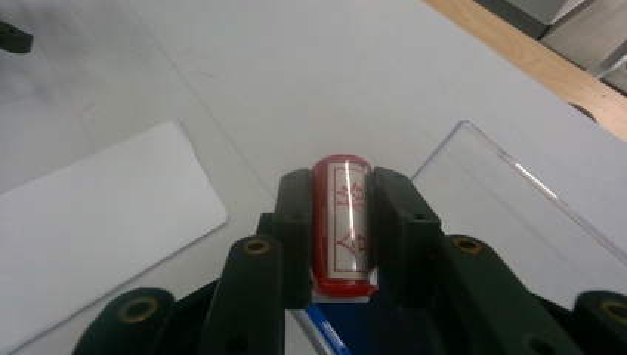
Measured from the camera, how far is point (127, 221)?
0.222m

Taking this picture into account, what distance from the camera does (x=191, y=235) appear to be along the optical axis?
0.724 feet

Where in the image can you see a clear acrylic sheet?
(509,215)

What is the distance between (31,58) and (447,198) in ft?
1.282

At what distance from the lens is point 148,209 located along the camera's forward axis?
0.228 metres

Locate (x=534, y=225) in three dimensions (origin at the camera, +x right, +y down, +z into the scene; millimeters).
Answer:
(172, 38, 247)

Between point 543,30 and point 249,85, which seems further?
point 543,30

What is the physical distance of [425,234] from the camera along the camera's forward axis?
0.231 ft

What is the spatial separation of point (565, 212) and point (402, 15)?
27.0 cm

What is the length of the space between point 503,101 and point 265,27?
257 mm

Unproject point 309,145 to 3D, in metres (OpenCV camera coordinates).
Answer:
(-0.003, -0.026, 0.270)

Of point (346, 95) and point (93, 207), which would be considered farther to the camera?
point (346, 95)

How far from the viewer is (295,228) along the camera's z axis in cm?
7.3

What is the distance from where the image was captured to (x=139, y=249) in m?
0.213

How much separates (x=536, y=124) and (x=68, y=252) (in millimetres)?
396

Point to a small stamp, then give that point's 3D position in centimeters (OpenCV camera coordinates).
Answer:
[343,222], at (0.8, 1.2, 8.8)

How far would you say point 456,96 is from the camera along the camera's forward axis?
1.030 feet

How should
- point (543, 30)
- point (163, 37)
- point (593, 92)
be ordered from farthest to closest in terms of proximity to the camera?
point (543, 30) > point (593, 92) > point (163, 37)

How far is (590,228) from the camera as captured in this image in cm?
25.0
